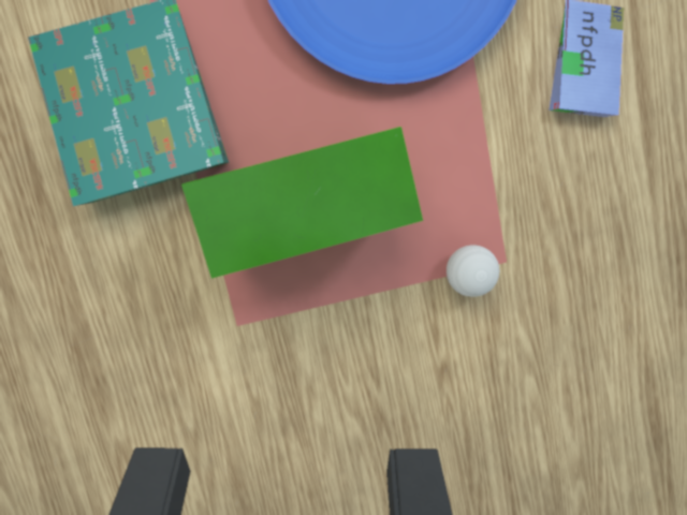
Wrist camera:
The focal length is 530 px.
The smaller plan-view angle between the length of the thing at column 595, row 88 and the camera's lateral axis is 84 degrees.
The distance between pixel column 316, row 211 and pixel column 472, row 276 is 14.4 cm.
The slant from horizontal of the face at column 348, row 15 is 0 degrees.
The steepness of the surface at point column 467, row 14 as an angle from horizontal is 21 degrees.
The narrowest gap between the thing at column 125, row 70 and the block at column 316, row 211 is 0.8 cm.
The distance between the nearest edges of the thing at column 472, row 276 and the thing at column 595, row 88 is 11.8 cm.
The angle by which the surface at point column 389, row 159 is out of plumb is 90 degrees.
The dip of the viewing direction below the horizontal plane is 79 degrees.
